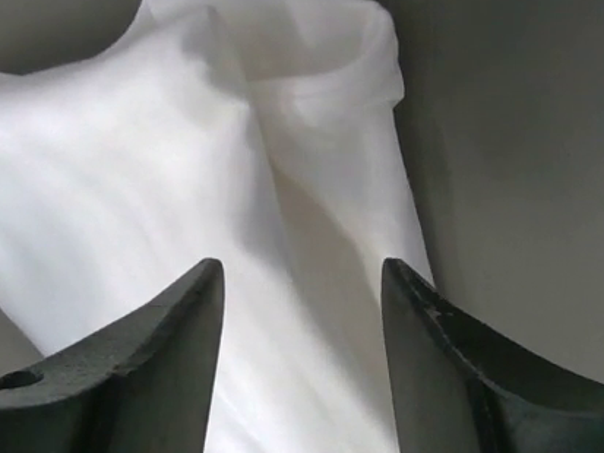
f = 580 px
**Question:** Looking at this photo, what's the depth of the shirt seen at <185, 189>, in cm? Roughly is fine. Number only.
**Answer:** 18

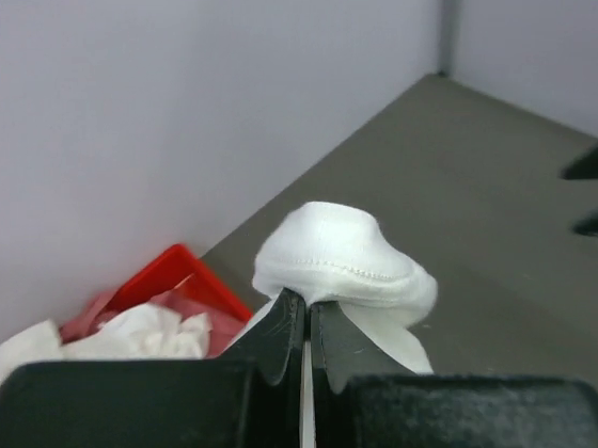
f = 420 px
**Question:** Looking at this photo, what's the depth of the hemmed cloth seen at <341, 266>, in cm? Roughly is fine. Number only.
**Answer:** 12

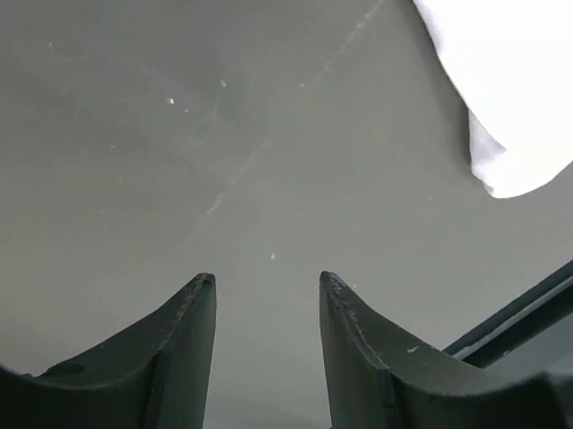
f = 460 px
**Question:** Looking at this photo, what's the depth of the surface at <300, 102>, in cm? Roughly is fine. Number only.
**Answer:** 18

